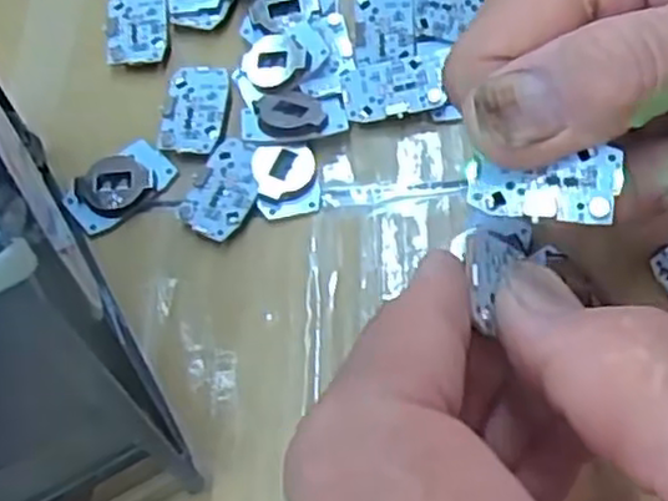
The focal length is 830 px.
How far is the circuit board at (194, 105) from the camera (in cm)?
24.2
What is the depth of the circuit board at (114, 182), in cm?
23.4
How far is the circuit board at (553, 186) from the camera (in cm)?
16.6
